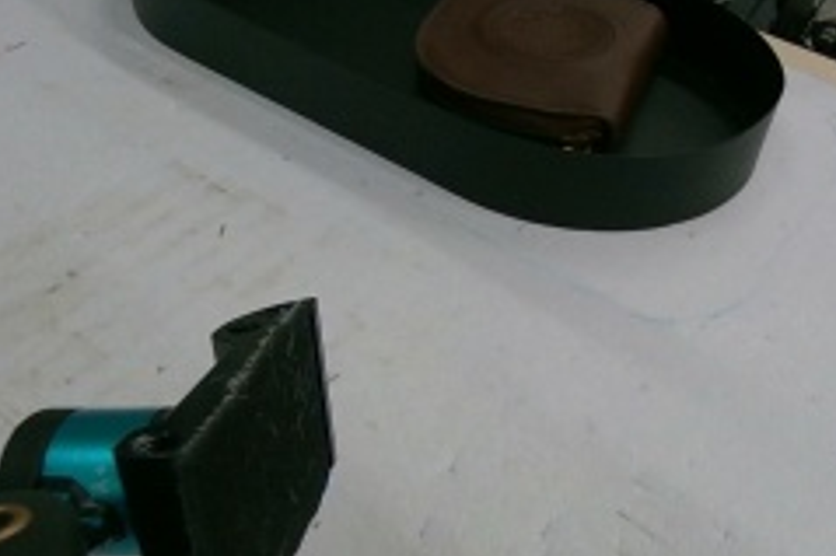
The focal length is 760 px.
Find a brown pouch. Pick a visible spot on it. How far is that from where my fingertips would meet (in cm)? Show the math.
Where the fingertips would meet: at (590, 431), depth ≈ 11.2 cm
Brown pouch: at (540, 47), depth ≈ 28.1 cm
Ahead = object depth - fingertip depth = 28.1 - 11.2 = 16.9 cm
Right of the fingertips ≈ -0.5 cm
Down from the fingertips ≈ -13.2 cm
Straight-line distance = √(ahead² + right² + down²) = √(16.9² + (-0.5)² + (-13.2)²) = 21.4 cm
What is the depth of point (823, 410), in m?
0.217
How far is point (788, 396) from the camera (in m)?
0.218
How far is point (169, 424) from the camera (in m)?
0.076
